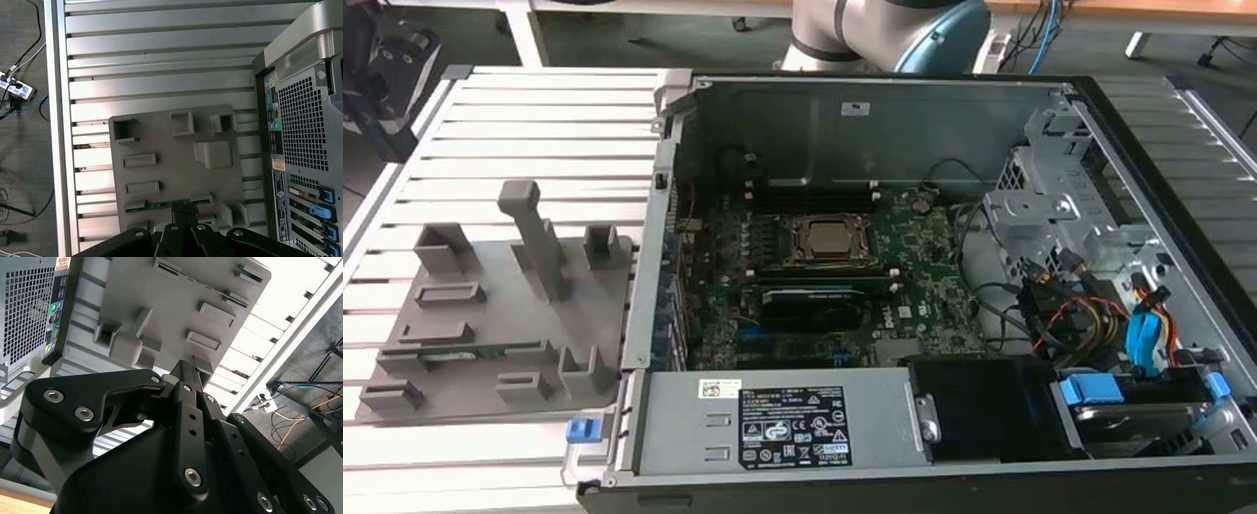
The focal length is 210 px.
1. What is the depth value of the fixture @ (177,305), in cm? Round it. Format: JSON
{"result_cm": 32}
2. What is the depth value of the surface at (125,375), in cm? Round it. Format: JSON
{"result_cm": 11}
3. What is the depth value of the surface at (261,358), in cm? Round it. Format: JSON
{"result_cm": 38}
4. What is the depth value of the surface at (144,383), in cm? Round it. Format: JSON
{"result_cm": 11}
5. What is the depth value of the surface at (276,440), in cm? Round it. Format: JSON
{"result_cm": 157}
6. What is the depth value of the surface at (252,465), in cm? Round it. Format: JSON
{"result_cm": 8}
